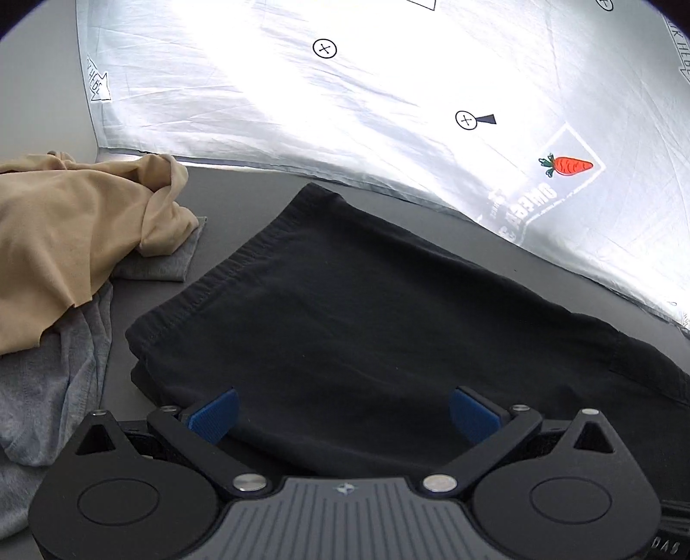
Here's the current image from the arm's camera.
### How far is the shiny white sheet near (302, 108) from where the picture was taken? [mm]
~359 mm

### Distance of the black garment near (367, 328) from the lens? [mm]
~247 mm

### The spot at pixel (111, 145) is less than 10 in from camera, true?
No

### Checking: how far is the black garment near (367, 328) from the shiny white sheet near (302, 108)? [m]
~0.311 m

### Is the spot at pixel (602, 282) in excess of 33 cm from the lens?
Yes

